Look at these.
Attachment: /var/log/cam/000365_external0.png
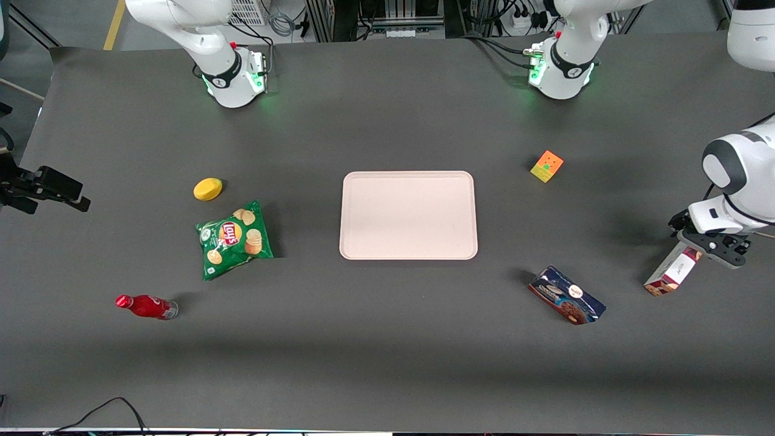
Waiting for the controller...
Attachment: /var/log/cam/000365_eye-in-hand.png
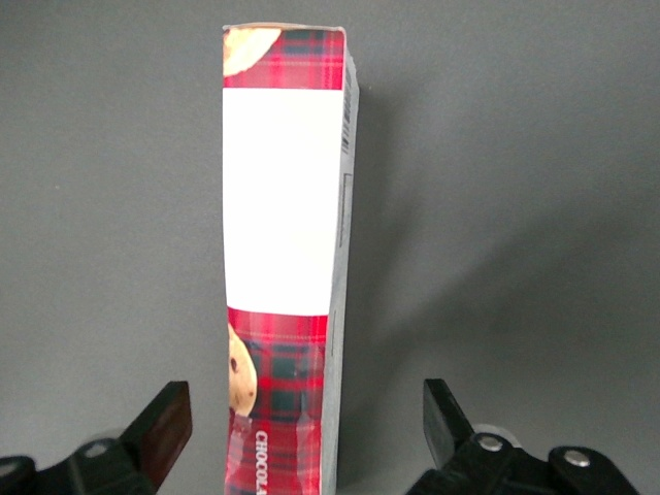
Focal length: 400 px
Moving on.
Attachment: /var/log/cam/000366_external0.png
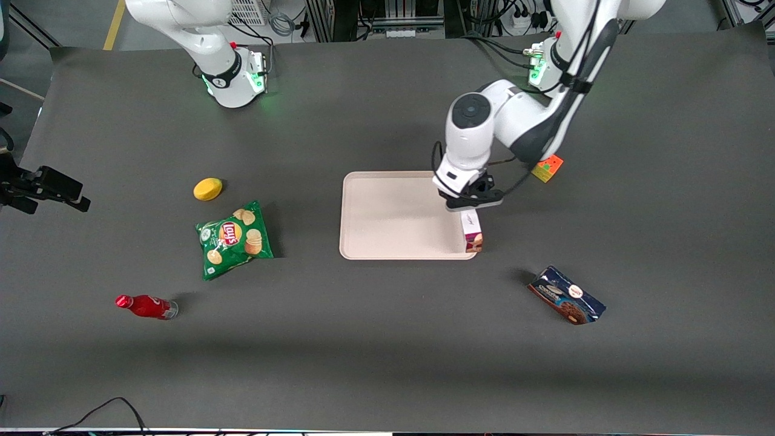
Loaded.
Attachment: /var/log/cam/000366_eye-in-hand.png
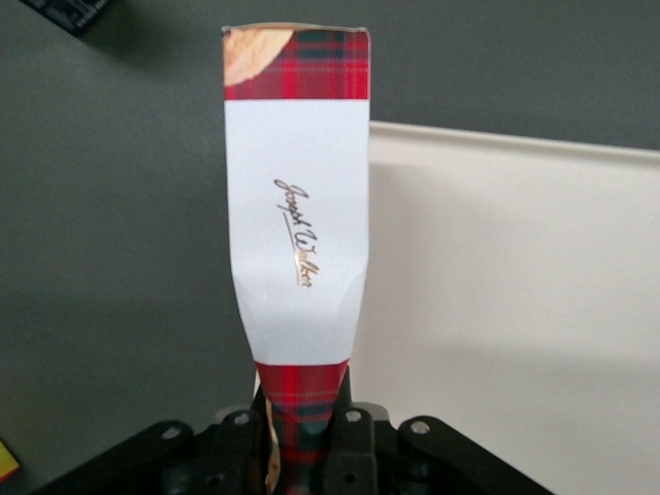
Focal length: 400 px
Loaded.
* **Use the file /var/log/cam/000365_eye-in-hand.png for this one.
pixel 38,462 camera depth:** 27 cm
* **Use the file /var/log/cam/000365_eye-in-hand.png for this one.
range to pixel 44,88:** 22 cm
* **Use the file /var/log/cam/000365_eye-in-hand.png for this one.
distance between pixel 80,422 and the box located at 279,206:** 23 cm
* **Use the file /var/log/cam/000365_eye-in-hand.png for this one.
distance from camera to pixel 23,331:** 25 cm
